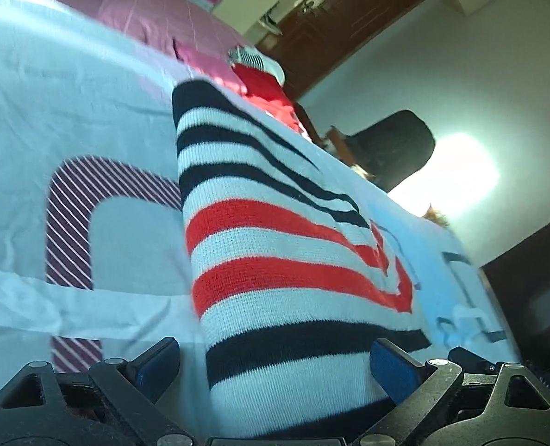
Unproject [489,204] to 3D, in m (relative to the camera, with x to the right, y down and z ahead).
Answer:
(1.534, -0.173, 2.164)

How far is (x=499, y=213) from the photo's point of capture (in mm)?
2100

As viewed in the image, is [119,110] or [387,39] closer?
[119,110]

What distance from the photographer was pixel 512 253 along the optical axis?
5.603ft

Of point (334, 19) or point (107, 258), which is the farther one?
point (334, 19)

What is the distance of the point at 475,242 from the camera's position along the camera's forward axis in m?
2.18

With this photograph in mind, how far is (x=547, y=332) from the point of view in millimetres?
1477

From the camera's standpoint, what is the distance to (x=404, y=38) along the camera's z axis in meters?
2.91

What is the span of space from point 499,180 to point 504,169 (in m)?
0.09

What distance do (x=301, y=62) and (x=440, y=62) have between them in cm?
133.6

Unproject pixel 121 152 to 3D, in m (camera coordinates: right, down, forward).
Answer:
(-0.101, -0.049, 0.213)

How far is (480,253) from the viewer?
84.22 inches

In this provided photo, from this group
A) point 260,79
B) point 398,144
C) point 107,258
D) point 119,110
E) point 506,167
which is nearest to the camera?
point 107,258

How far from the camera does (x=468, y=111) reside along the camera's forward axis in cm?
239.0

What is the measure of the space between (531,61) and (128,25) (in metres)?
2.84

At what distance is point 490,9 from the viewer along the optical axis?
2.31 m

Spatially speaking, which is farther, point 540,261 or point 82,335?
point 540,261

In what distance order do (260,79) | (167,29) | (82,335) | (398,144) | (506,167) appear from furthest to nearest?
1. (398,144)
2. (506,167)
3. (260,79)
4. (167,29)
5. (82,335)

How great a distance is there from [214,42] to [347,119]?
207.1 centimetres

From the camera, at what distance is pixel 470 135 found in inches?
92.63

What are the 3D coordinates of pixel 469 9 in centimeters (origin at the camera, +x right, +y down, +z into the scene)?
(176.7, -205.1, 239.9)

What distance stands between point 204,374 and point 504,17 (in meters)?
3.53

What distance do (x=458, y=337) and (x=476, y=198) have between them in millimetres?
2083
